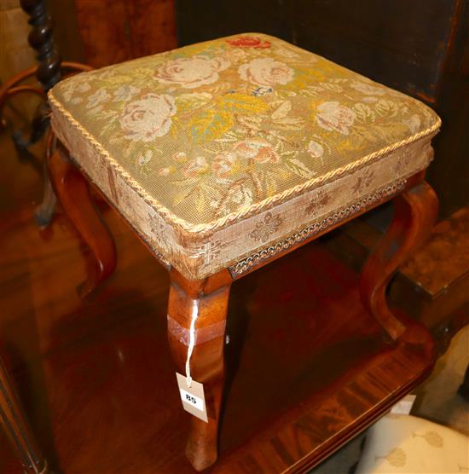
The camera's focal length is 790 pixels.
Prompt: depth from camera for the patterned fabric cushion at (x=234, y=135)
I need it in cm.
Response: About 87.8 centimeters.

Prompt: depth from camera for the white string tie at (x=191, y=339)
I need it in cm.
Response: About 86.5 centimeters.

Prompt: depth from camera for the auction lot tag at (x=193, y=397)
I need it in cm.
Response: About 92.1 centimeters.

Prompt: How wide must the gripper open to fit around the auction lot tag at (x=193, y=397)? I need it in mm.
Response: About 27 millimeters.

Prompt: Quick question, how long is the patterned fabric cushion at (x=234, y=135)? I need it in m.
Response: About 0.432 meters.

